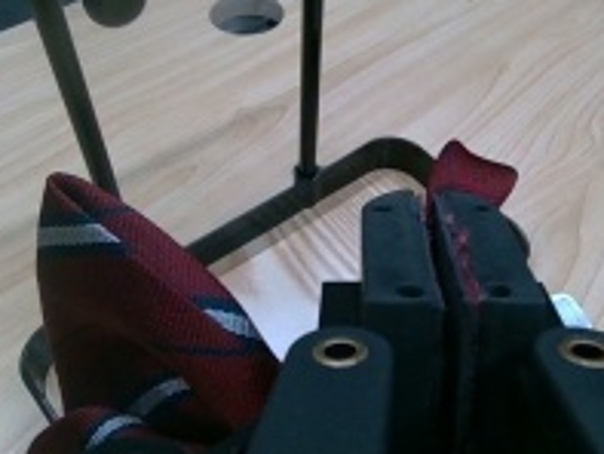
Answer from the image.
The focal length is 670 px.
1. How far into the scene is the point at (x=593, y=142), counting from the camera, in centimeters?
36.8cm
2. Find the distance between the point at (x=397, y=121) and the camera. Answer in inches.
14.9in
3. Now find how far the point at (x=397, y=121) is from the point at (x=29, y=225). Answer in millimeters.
201mm
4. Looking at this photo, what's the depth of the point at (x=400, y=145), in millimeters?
331mm
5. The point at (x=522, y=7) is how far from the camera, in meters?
0.453m
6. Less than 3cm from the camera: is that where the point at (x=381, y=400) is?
no
